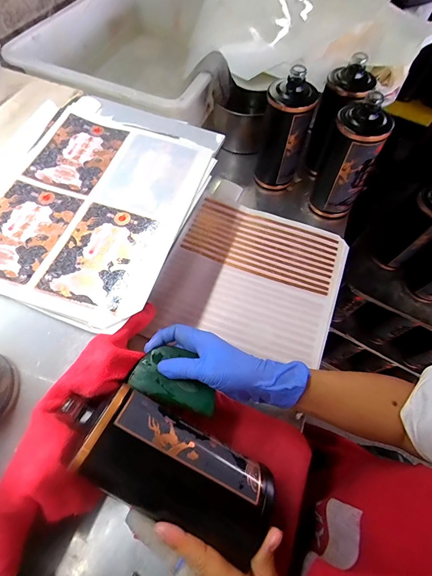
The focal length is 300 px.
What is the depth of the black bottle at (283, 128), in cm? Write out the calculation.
Endpoints: (303, 65), (264, 188)
Real size ≈ 22.9 cm
Apparent size = √((303 - 264)² + (188 - 65)²) = 129 px
Distance = focal length · real size / apparent size = 300 · 22.9 / 129 = 53.3 cm
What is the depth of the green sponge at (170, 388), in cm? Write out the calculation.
Endpoints: (129, 375), (215, 404)
Real size ≈ 9.5 cm
Apparent size = √((215 - 129)² + (404 - 375)²) = 91 px
Distance = focal length · real size / apparent size = 300 · 9.5 / 91 = 31.3 cm
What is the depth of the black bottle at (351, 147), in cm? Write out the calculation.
Endpoints: (380, 92), (317, 215)
Real size ≈ 23.0 cm
Apparent size = √((380 - 317)² + (215 - 92)²) = 138 px
Distance = focal length · real size / apparent size = 300 · 23.0 / 138 = 50.0 cm
